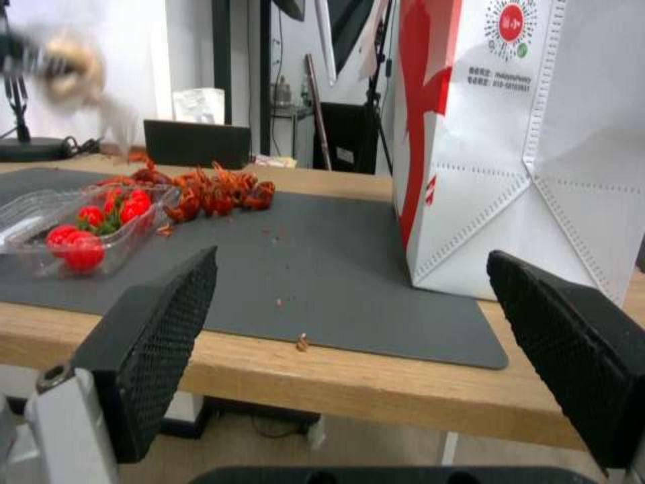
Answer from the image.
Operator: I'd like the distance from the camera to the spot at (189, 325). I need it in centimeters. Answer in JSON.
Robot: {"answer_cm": 10}
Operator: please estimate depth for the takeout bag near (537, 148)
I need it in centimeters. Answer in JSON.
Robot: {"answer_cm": 29}
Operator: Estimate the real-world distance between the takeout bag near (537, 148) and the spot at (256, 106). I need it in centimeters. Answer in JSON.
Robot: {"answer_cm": 132}
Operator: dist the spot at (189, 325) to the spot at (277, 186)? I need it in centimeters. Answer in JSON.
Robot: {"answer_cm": 60}
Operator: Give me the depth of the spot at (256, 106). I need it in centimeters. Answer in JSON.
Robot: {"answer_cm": 145}
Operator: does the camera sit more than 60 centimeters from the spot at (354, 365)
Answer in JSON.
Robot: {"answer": false}
